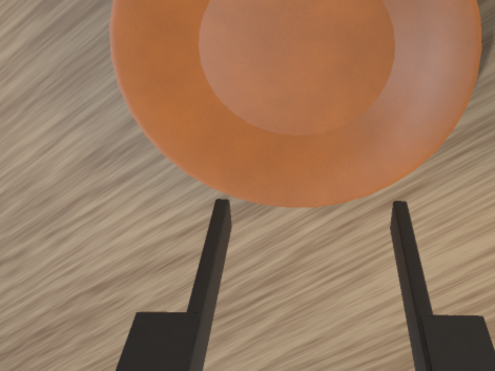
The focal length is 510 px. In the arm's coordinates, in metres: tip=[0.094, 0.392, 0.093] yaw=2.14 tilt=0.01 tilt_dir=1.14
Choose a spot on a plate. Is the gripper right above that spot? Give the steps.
Plate: pixel (295, 36)
Spot straight below the gripper: (311, 53)
Gap right in the image ≈ -0.008 m
Gap up in the image ≈ 0.008 m
Image right, in the arm's axes = (cos(yaw), sin(yaw)) = (cos(2.14), sin(2.14)) = (-0.539, 0.842)
Image up, in the arm's axes = (-sin(yaw), cos(yaw)) = (-0.842, -0.539)
Move = gap right × image right + gap up × image up = -0.008 × (-0.539, 0.842) + 0.008 × (-0.842, -0.539) = (-0.002, -0.011) m
Goal = tip + move = (0.094, 0.392) + (-0.002, -0.011) = (0.092, 0.381) m
Distance to move = √((-0.002)² + (-0.011)²) = 0.011 m
Lined up (within 0.02 m)? 0.011 < 0.02, so yes
